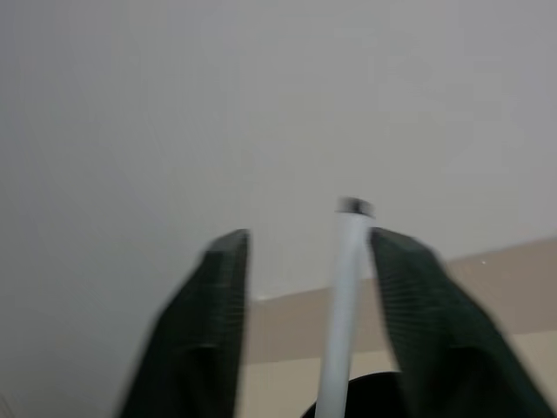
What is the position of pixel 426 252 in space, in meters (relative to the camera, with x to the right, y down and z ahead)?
(0.034, 0.009, 0.077)

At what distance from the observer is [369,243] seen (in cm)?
9.6

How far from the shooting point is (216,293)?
7.0cm

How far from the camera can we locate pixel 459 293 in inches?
2.64

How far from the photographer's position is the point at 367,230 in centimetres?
9.6

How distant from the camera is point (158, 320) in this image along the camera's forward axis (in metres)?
0.070

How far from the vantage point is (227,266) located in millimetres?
74

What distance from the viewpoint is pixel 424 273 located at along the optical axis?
0.229 feet

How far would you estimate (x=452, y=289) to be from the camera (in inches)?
2.64

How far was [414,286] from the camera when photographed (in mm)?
70
